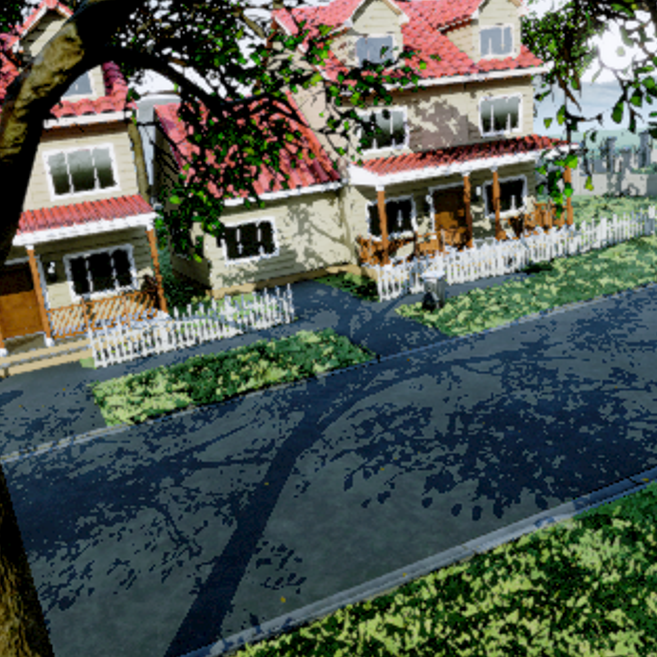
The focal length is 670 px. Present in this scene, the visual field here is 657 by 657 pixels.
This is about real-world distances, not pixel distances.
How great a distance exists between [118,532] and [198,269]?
14.9 meters

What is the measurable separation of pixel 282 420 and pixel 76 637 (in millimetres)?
5827

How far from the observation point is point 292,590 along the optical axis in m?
8.03

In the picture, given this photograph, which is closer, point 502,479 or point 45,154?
point 502,479

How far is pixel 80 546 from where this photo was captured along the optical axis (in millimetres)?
9269

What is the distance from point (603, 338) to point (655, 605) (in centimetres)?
893

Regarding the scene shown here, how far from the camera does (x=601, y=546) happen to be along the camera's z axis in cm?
825

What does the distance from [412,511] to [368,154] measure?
15.8 m

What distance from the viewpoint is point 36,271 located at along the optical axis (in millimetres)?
17087

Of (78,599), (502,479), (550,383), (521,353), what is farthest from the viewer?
(521,353)

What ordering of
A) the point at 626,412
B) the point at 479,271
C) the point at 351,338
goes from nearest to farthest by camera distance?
the point at 626,412, the point at 351,338, the point at 479,271

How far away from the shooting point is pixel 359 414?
12671 millimetres

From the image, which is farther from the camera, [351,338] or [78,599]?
[351,338]

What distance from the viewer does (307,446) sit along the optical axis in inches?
457

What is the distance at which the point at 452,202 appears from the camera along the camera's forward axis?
81.3ft

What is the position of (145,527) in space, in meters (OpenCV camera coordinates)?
(-2.64, 2.83, 9.58)

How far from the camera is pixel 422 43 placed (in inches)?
952

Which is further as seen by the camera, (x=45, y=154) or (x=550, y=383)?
(x=45, y=154)

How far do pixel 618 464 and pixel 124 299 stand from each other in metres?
13.1

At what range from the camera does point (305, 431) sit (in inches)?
480

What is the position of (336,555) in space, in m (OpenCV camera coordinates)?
(0.07, 2.82, 8.61)

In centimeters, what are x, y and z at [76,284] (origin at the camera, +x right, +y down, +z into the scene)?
(-753, -134, 1939)

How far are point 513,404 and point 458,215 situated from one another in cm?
1384
